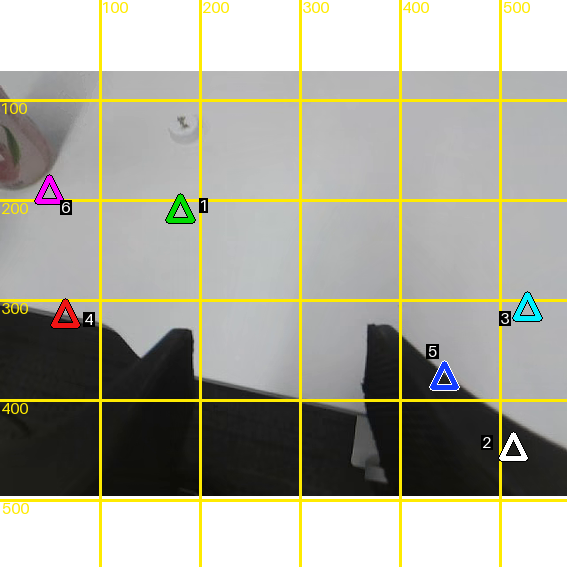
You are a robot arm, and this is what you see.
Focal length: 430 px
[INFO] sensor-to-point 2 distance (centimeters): 6.6
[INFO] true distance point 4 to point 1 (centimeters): 12.7
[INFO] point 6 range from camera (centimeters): 39.5
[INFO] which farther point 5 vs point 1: point 1
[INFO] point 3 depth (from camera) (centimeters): 35.1
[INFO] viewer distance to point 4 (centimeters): 34.8
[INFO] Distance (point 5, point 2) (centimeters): 2.6
